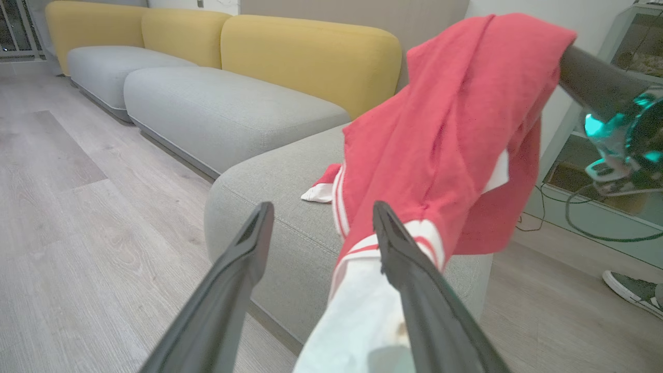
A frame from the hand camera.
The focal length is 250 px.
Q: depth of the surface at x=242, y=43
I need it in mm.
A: 1543 mm
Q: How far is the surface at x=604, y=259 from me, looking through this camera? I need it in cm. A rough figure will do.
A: 98 cm
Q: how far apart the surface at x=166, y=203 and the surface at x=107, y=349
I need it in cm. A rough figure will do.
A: 54 cm
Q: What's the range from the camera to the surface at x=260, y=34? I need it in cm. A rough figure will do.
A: 143 cm
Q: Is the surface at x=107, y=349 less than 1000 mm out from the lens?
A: Yes
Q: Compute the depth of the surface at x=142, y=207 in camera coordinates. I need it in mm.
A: 909 mm
